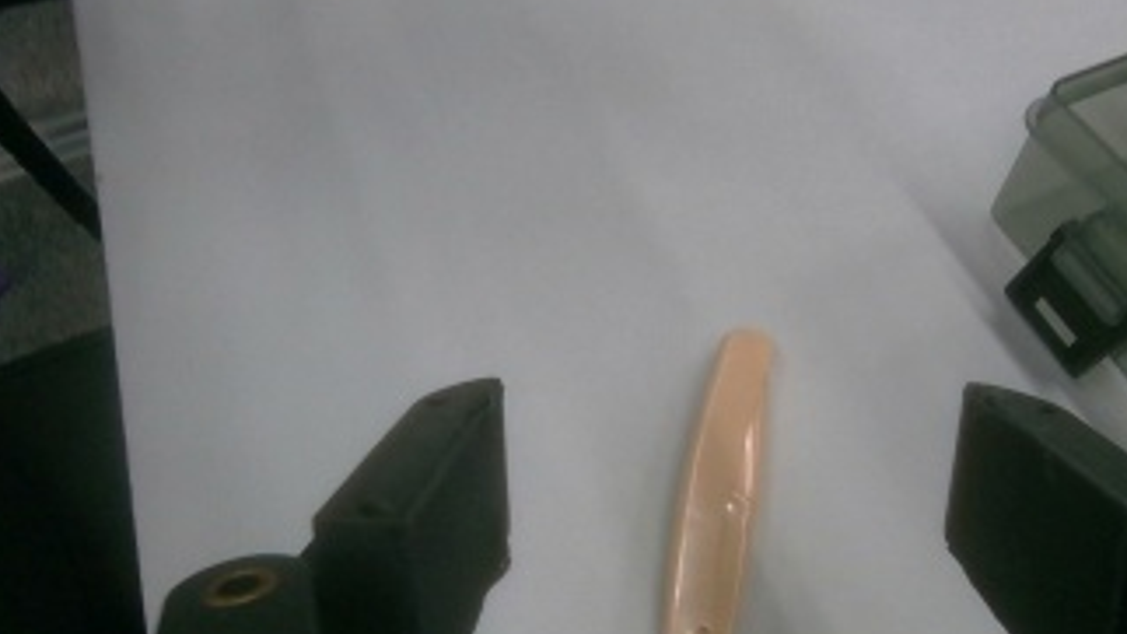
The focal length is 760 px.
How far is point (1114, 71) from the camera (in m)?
0.17
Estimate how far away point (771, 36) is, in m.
0.23
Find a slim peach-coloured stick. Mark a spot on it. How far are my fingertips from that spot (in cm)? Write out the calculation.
Where the fingertips would meet: at (720, 422), depth ≈ 11.2 cm
Slim peach-coloured stick: at (722, 499), depth ≈ 16.3 cm
Ahead = object depth - fingertip depth = 16.3 - 11.2 = 5.1 cm
Right of the fingertips ≈ 0.5 cm
Down from the fingertips ≈ 1.9 cm
Total distance = √(ahead² + right² + down²) = √(5.1² + 0.5² + 1.9²) = 5.5 cm
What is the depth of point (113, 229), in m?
0.20
